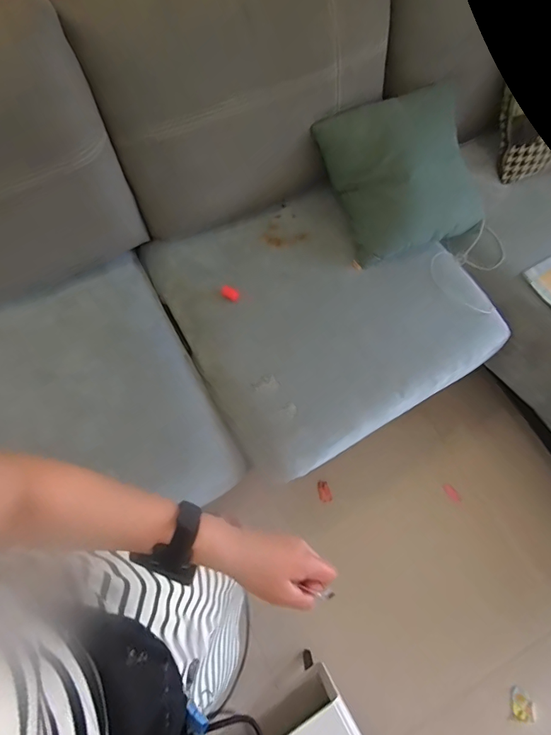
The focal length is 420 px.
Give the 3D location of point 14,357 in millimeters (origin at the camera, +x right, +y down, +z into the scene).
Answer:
(-581, -23, 934)

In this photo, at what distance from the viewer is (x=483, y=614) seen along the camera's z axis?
1.218 meters

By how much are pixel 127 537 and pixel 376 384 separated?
688 mm

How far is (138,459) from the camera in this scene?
35.08 inches

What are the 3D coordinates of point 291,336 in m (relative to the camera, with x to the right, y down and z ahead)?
(0.037, -0.070, 0.960)

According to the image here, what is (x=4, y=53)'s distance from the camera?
71.8 cm

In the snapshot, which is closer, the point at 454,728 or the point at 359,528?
the point at 454,728

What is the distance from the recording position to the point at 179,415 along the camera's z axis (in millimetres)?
915

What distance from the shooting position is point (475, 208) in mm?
1157

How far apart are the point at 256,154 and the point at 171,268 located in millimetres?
356

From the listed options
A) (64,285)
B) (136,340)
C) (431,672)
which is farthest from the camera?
(431,672)

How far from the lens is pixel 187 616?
2.021ft

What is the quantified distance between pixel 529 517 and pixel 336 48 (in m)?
1.412

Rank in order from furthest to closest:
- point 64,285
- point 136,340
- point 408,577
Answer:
point 408,577 → point 64,285 → point 136,340

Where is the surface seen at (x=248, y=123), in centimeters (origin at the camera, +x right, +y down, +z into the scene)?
(-6.2, -56.7, 97.4)

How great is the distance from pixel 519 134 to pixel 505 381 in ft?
2.308

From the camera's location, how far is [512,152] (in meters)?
1.215

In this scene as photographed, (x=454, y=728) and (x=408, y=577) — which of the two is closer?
(x=454, y=728)

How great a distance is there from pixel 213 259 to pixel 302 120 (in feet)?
1.279

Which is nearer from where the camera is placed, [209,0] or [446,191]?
[209,0]

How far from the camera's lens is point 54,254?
98.9cm

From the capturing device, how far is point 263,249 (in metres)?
1.081

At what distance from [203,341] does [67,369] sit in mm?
306
